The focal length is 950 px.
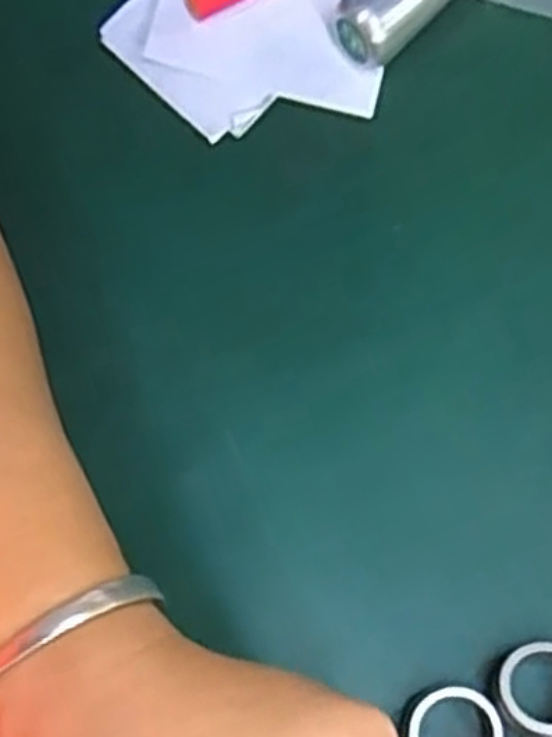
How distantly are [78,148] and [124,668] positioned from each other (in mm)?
181

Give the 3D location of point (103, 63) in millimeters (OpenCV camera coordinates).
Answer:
(-55, -96, 316)

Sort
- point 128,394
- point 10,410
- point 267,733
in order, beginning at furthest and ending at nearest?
point 128,394, point 10,410, point 267,733

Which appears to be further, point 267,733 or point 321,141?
point 321,141

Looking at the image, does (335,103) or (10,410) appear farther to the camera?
(335,103)

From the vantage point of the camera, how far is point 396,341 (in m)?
0.29

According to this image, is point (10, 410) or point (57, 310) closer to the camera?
point (10, 410)

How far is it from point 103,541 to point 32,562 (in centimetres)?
1.7

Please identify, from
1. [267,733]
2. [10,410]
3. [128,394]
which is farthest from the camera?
[128,394]

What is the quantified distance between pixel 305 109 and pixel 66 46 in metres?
0.08

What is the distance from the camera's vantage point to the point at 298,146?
0.31 meters

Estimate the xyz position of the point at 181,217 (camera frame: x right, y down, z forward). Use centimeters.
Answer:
(-2.9, -4.6, 30.3)

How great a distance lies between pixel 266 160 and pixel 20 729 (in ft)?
0.62

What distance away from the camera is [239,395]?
0.29m

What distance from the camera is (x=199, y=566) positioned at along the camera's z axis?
0.27 m

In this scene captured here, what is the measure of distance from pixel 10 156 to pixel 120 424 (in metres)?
0.10

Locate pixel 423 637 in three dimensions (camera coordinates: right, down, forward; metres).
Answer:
(0.041, 0.076, 0.259)

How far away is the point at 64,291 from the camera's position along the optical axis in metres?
0.30

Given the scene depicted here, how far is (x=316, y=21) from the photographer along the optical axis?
1.023 feet

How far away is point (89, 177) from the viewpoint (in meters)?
0.31

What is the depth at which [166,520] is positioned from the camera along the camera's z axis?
10.67 inches

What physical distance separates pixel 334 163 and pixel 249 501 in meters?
0.11

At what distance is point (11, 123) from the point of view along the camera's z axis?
1.030ft
